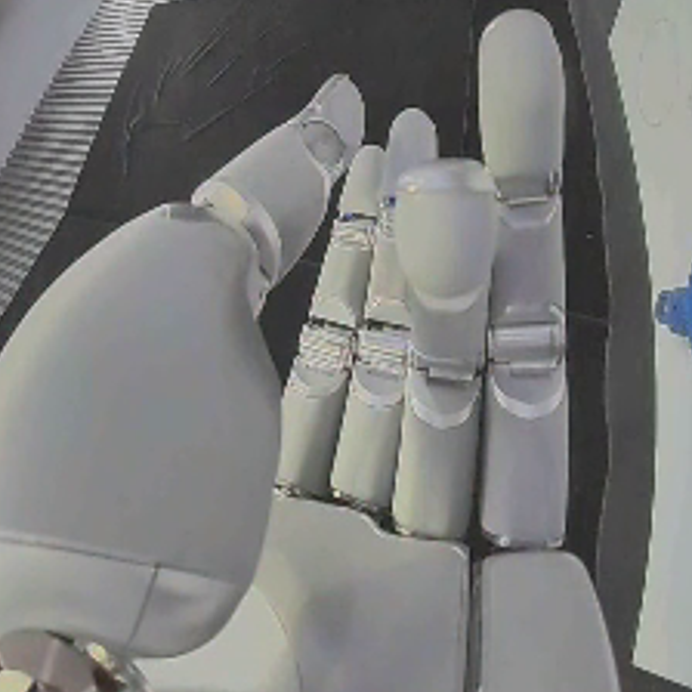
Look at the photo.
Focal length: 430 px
straight-line distance the spot at pixel <378, 128> to the spot at pixel <375, 32> (cm) = 30
straight-line distance the spot at pixel <230, 35> to the spot at pixel <471, 44> (cm) = 74
straight-line distance the spot at pixel <1, 97> to the spot at pixel <295, 307> (cm) = 158
distance from camera to the spot at pixel <471, 44> (cm) = 96
camera range to the spot at pixel <295, 307> (cm) = 78
the spot at pixel <1, 97> range from camera (cm) = 122
range to the spot at pixel <230, 35> (cm) = 113
estimated depth of the spot at pixel <375, 32> (cm) = 103
